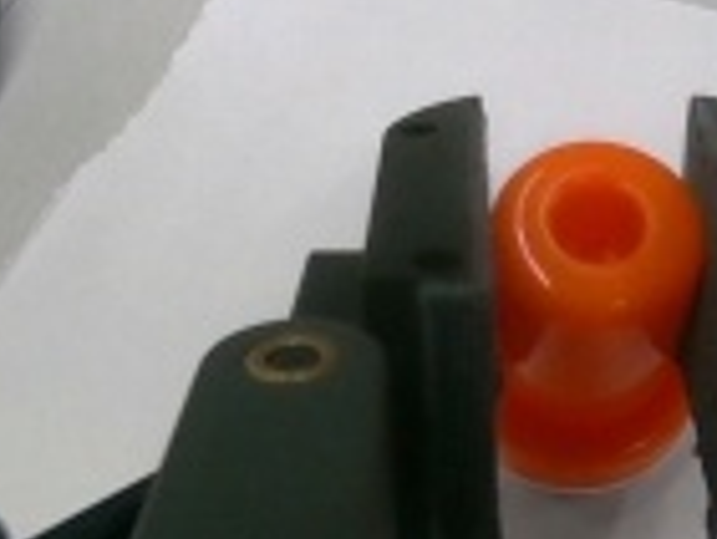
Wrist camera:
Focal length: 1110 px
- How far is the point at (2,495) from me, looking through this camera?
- ~11.8cm
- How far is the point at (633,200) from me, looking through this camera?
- ~10.0cm
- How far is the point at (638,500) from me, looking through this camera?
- ~10.3cm
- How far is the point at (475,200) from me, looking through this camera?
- ~9.1cm
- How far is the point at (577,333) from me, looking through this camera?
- ~9.6cm
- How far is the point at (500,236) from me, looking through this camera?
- ~10.0cm
